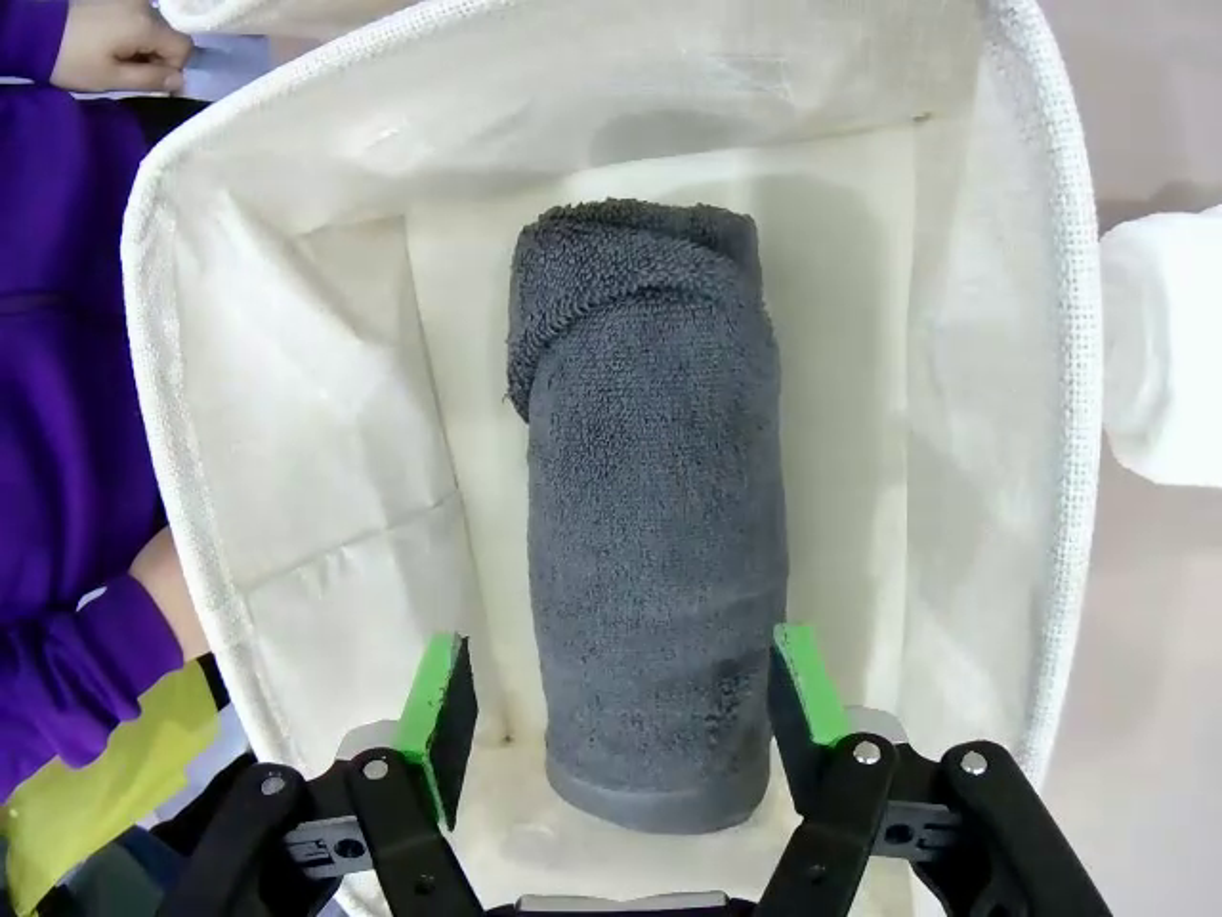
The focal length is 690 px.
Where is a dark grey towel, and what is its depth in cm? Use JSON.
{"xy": [650, 554], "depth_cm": 18.3}
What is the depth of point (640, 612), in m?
0.189
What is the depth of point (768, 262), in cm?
22.3
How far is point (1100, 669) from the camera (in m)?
0.225
